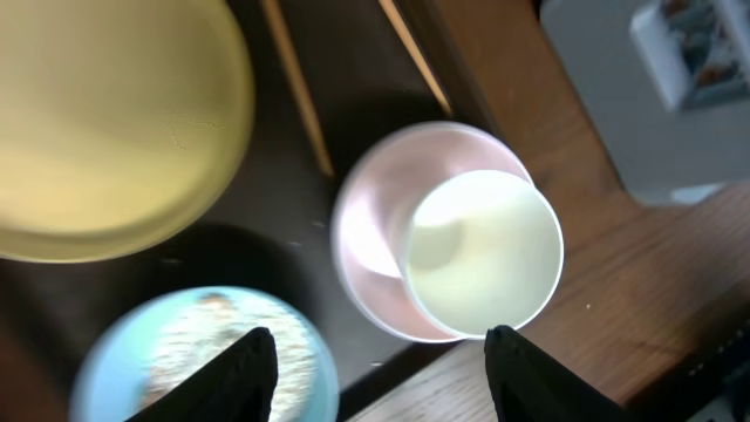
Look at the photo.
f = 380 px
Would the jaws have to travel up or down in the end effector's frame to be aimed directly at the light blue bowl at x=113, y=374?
Down.

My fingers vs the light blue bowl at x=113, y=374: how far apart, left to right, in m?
Left by 0.138m.

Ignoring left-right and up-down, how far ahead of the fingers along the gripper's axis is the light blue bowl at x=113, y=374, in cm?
6.8cm.

